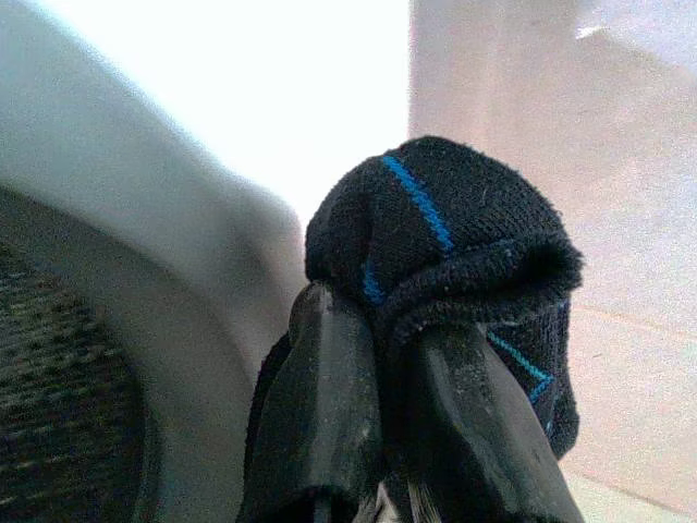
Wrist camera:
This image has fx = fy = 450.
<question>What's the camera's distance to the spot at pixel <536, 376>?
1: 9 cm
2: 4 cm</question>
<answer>1</answer>
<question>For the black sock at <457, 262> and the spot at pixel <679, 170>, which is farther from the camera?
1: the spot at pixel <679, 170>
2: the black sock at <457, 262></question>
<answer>1</answer>
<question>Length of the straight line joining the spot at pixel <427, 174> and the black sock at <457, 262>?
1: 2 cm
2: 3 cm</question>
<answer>1</answer>
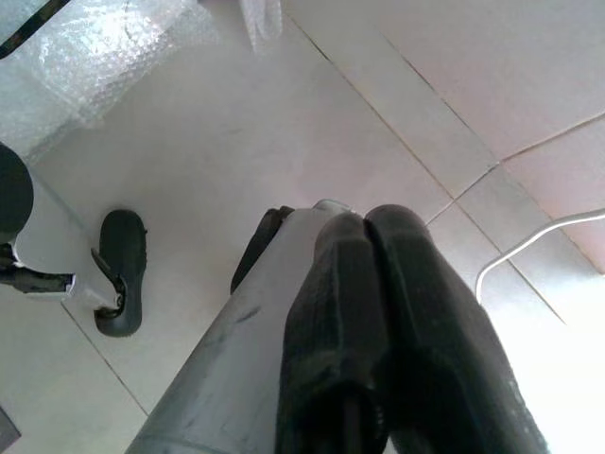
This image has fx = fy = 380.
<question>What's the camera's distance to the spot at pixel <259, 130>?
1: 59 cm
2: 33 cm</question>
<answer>1</answer>
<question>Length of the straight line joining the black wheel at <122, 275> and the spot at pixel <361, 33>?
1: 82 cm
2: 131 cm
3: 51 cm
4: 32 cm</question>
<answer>3</answer>
